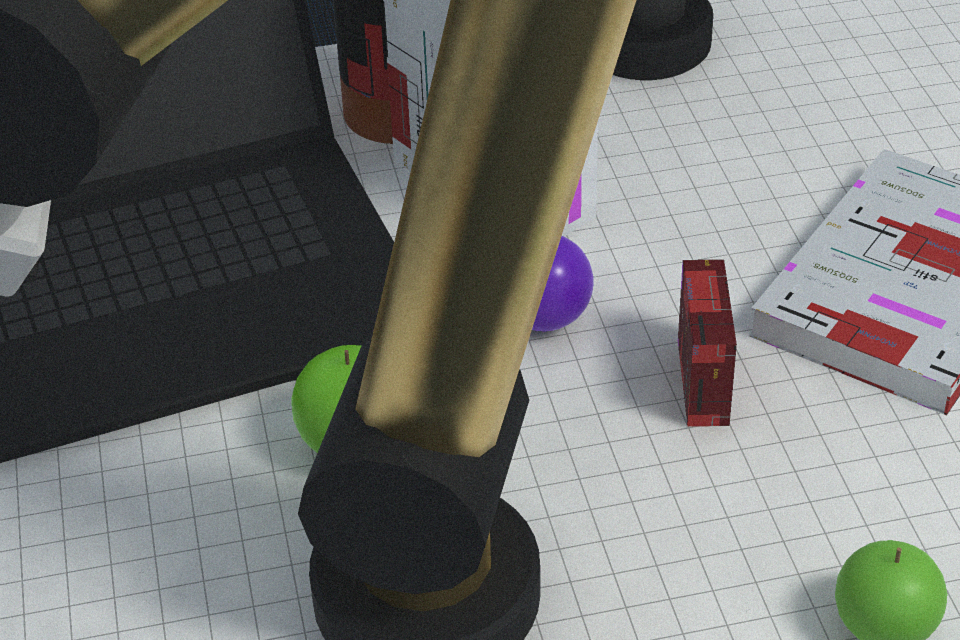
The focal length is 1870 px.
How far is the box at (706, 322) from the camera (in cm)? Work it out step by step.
Real size ≈ 10.5 cm
Edges: (705, 260), (709, 425)
Size in the image = √((709 − 705)² + (425 − 260)²) = 165 px
Distance = focal length × real size ÷ size in the image = 1870 × 10.5 ÷ 165 = 119.0 cm
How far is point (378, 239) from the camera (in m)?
1.314
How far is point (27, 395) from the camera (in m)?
1.205
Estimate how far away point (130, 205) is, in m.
1.349
